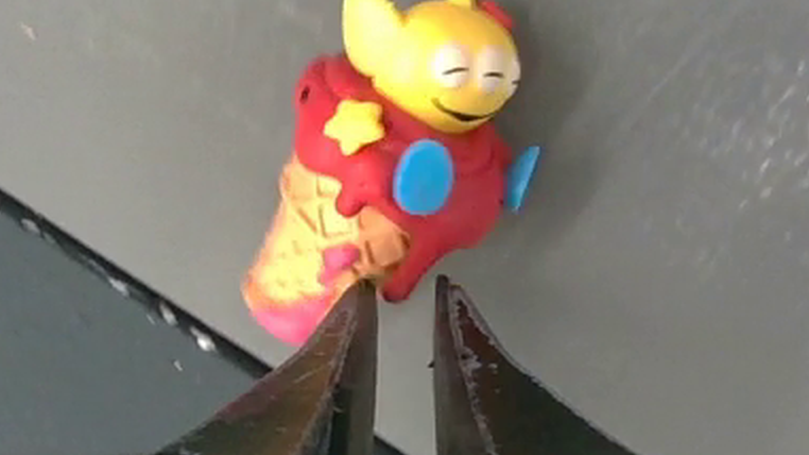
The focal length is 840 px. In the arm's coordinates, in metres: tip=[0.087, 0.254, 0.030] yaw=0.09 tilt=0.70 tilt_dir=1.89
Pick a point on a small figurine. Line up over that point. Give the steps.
Small figurine: at (400, 175)
Going straight down, the gripper lands at: (405, 300)
Offset right in the image: about 0.002 m
Offset up in the image: about 0.025 m
Image right, in the arm's axes = (cos(yaw), sin(yaw)) = (cos(0.09), sin(0.09)) = (0.996, 0.090)
Image up, in the arm's axes = (-sin(yaw), cos(yaw)) = (-0.090, 0.996)
Move = offset right * image right + offset up * image up = 0.002 * (0.996, 0.090) + 0.025 * (-0.090, 0.996) = (0.000, 0.025) m
Target = tip + move = (0.087, 0.254) + (0.000, 0.025) = (0.087, 0.279) m
Length of the move = sqrt(0.000^2 + 0.025^2) = 0.025 m
Lined up to begin with (within 0.02 m)? 0.025 >= 0.02, so no
